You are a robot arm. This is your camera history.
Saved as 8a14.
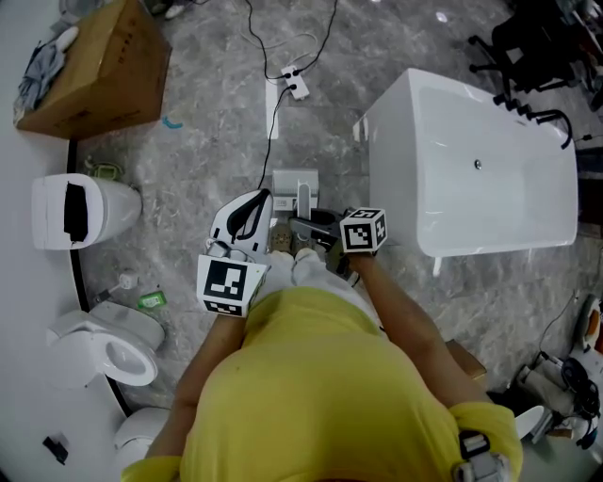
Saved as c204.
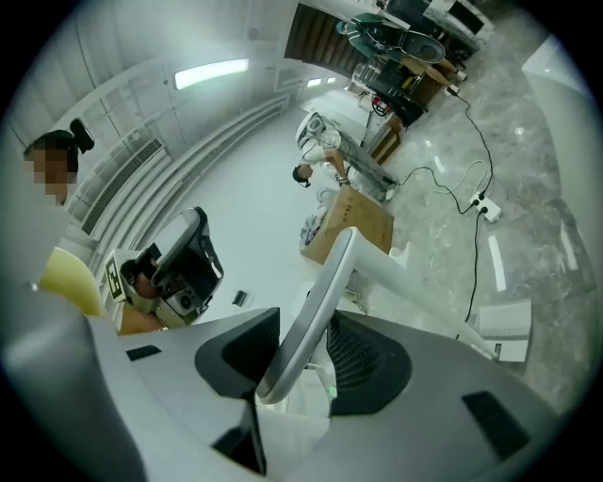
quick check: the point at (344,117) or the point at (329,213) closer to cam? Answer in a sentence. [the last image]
The point at (329,213) sits closer.
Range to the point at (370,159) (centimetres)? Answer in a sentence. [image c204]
The point at (370,159) sits about 136 cm away.
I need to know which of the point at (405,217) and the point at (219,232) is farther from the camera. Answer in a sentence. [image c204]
The point at (219,232) is the farther one.
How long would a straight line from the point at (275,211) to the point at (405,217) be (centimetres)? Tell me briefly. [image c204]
roughly 155 cm
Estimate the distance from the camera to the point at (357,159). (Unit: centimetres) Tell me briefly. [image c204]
Around 136 cm.
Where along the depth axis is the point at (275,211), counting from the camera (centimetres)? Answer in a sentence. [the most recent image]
I'd say 193 cm.
